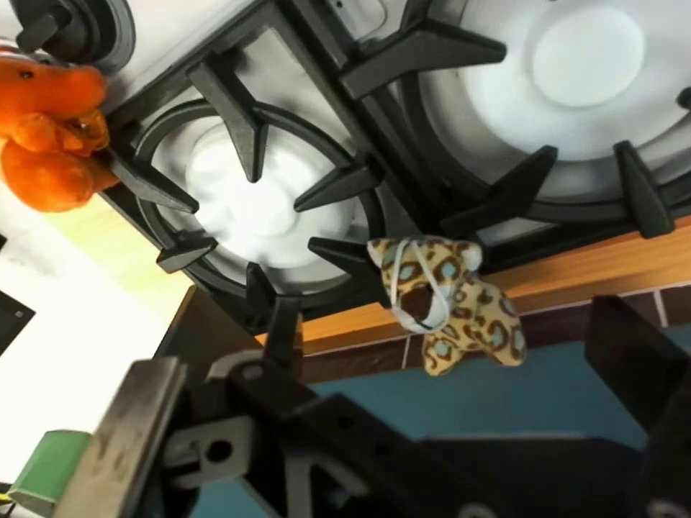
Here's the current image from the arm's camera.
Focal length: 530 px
> From where the camera sits, does the spot at pixel 101,470 lie nearer than the spot at pixel 409,77?
Yep.
> From where the camera sits, does the spot at pixel 568,424 lie nearer than the spot at pixel 574,43?
Nope.
> From where the camera sits, does the spot at pixel 244,30 lie nearer than the spot at pixel 406,207?
Yep.
> Give me the range from the camera to the spot at pixel 217,75. Give it in mm. Tell me briefly.
Depth: 185 mm.
> How far apart are the spot at pixel 409,77 and the spot at pixel 217,75 in real space, point to point (mm)? Tell me briefly.
Somewhere around 67 mm.
